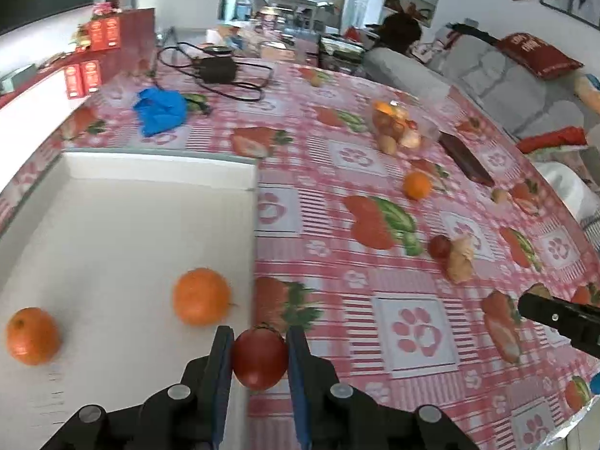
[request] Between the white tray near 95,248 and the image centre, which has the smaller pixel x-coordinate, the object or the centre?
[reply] the object
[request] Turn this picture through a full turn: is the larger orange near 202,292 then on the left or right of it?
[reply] left
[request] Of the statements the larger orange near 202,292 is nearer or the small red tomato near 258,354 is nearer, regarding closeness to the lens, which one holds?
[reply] the small red tomato is nearer
